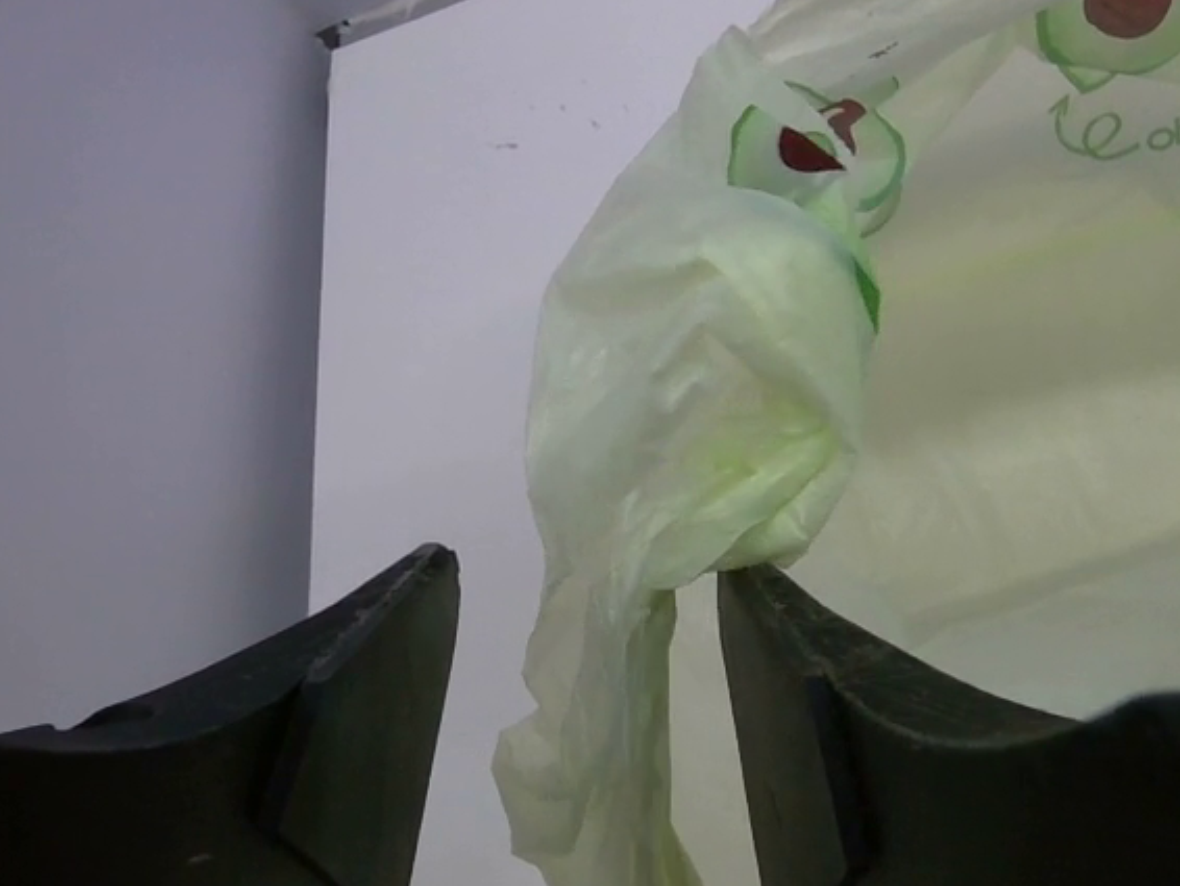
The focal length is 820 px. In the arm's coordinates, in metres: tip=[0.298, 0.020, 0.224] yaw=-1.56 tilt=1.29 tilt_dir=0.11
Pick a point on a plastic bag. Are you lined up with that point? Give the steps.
Plastic bag: at (980, 176)
Going straight down, the gripper lands at: (582, 557)
Gap right in the picture ~ 0.116 m
Gap up in the picture ~ 0.218 m
Picture right, in the arm's axes = (cos(yaw), sin(yaw)) = (cos(-1.56), sin(-1.56)) = (0.011, -1.000)
Picture up, in the arm's axes = (-sin(yaw), cos(yaw)) = (1.000, 0.011)
Move = gap right * picture right + gap up * picture up = 0.116 * (0.011, -1.000) + 0.218 * (1.000, 0.011) = (0.219, -0.114) m
New position = tip + move = (0.298, 0.020) + (0.219, -0.114) = (0.517, -0.094) m
Distance to move = sqrt(0.219**2 + (-0.114)**2) = 0.247 m
Lined up (within 0.02 m)? 0.247 >= 0.02, so no
